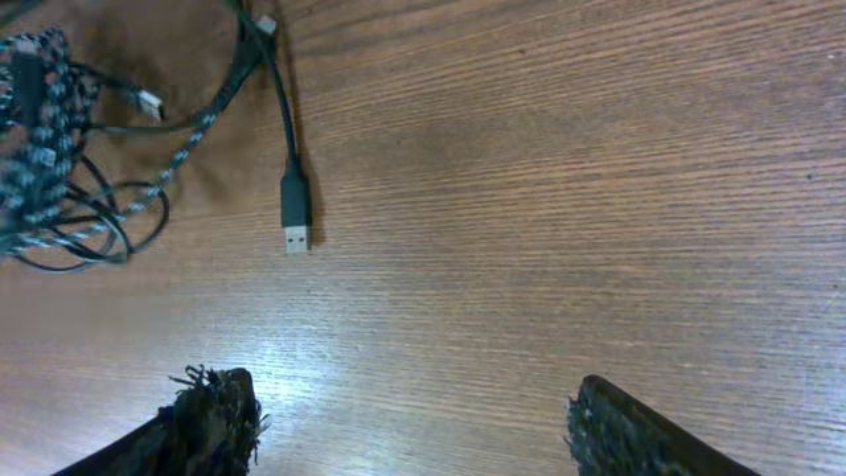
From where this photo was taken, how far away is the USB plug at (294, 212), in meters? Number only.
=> 0.220
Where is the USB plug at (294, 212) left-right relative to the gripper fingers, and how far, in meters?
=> left: 0.065
